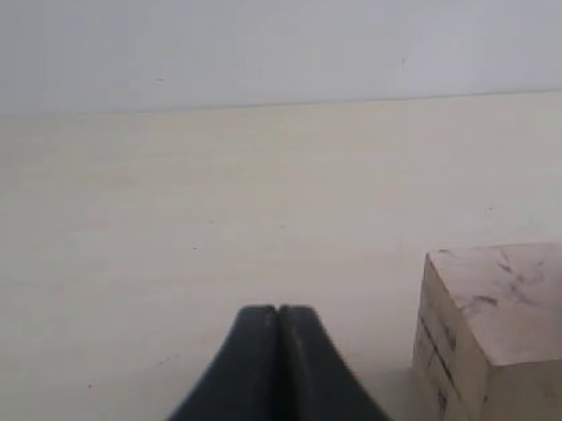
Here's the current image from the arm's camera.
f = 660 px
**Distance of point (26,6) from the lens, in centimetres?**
about 61.3 cm

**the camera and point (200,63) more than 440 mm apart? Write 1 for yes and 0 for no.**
1

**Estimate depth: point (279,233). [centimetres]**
about 48.4 cm

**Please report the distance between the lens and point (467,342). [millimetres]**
about 285 mm

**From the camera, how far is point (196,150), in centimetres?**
about 59.9 cm

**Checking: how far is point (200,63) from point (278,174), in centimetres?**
about 17.1 cm

